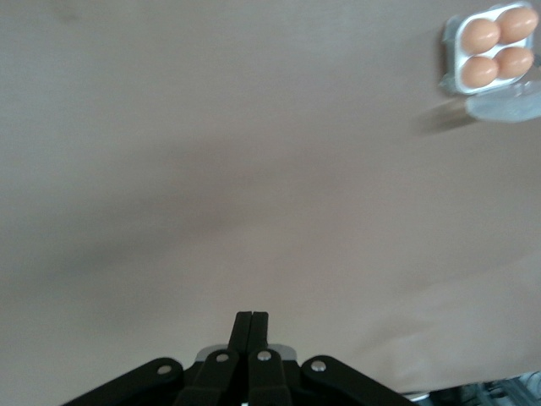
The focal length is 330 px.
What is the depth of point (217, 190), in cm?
49.9
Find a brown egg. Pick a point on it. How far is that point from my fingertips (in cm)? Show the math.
Where the fingertips would meet: at (252, 330), depth ≈ 16.4 cm
Brown egg: at (482, 31), depth ≈ 41.9 cm
Forward = object depth - fingertip depth = 41.9 - 16.4 = 25.5 cm
Right of the fingertips ≈ 28.0 cm
Down from the fingertips ≈ -28.8 cm
Straight-line distance = √(forward² + right² + down²) = √(25.5² + 28.0² + (-28.8)²) = 47.6 cm
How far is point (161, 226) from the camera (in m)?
0.511
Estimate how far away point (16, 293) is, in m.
0.530
